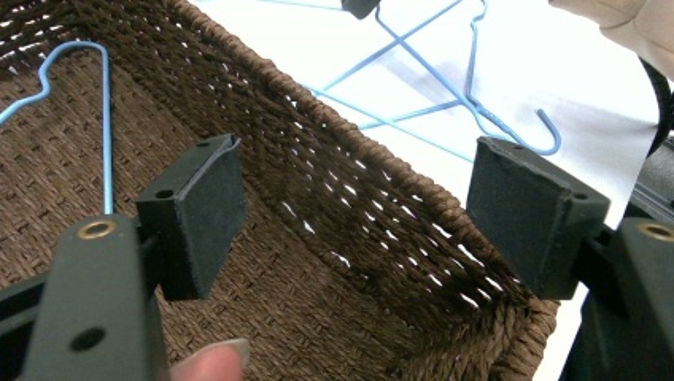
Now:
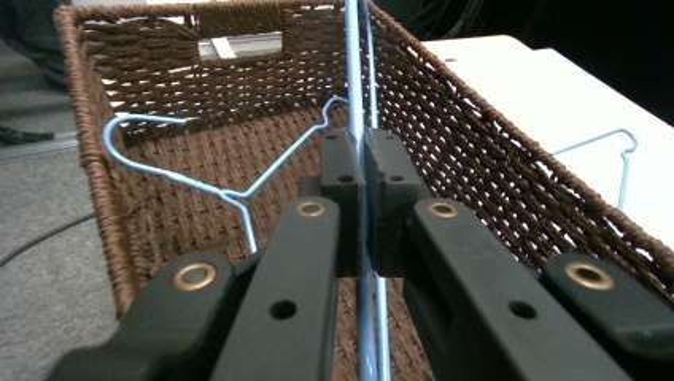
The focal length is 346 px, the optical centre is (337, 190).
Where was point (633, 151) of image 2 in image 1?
[482, 18]
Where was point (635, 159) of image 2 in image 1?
[484, 27]
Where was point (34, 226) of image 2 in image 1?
out of view
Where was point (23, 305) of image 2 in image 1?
out of view
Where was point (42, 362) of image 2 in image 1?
out of view
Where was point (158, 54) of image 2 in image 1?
out of view
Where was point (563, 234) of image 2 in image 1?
[341, 183]
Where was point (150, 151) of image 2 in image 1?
out of view
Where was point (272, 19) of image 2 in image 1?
out of view
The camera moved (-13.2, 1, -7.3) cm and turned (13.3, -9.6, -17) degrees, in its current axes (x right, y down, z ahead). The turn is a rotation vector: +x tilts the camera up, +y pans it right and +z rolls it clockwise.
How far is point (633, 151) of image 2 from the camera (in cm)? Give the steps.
In image 1: (482, 18)
Lens distortion: small
Corrected for the turn = (482, 18) rotated by (-13.3, 9.6, 17) degrees = (577, 155)
Shift in x = 577 - 633 = -56 px
Pixels from centre = 577 - 337 = 240 px
Depth = (focal length × move right - pixels from centre × move ahead) / shift = (346 × (-13.2) - 240 × (-7.3)) / (-56) = (-4567.2 - (-1752)) / (-56) = -2815.2 / (-56) = 50.3 cm
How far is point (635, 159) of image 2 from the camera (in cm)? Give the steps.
In image 1: (484, 27)
Lens distortion: small
Corrected for the turn = (484, 27) rotated by (-13.3, 9.6, 17) degrees = (577, 164)
Shift in x = 577 - 635 = -58 px
Pixels from centre = 577 - 337 = 240 px
Depth = (focal length × move right - pixels from centre × move ahead) / shift = (346 × (-13.2) - 240 × (-7.3)) / (-58) = (-4567.2 - (-1752)) / (-58) = -2815.2 / (-58) = 48.5 cm
